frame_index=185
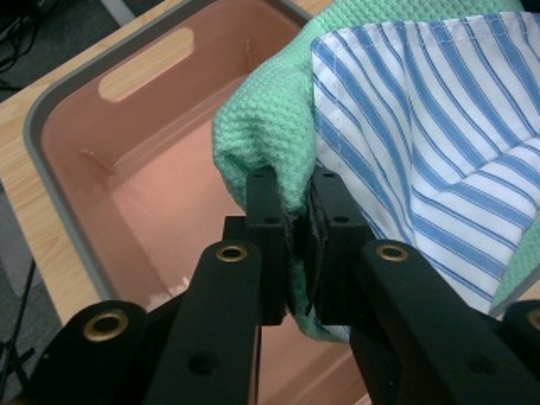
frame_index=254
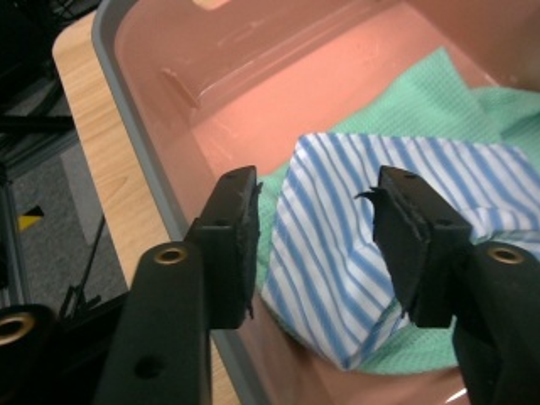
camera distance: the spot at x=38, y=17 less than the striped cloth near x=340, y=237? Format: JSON {"estimate": false}
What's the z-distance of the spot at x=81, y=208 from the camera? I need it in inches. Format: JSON {"estimate_in": 45.7}
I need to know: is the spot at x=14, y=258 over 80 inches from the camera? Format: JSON {"estimate": false}
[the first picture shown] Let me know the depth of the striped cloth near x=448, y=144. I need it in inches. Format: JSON {"estimate_in": 4.5}
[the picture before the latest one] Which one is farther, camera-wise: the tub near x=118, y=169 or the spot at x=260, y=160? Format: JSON {"estimate": "tub near x=118, y=169"}
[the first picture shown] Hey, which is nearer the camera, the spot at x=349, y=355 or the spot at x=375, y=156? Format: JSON {"estimate": "spot at x=375, y=156"}
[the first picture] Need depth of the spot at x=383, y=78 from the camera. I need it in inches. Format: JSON {"estimate_in": 4.6}
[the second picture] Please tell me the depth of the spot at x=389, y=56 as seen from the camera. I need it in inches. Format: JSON {"estimate_in": 9.3}
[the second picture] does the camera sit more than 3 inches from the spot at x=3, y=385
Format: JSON {"estimate": false}
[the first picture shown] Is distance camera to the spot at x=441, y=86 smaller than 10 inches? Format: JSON {"estimate": true}
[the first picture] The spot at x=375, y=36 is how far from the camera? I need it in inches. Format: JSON {"estimate_in": 4.5}
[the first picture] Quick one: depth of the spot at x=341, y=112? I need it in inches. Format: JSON {"estimate_in": 3.9}
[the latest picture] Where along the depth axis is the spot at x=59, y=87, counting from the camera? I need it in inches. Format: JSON {"estimate_in": 53.4}
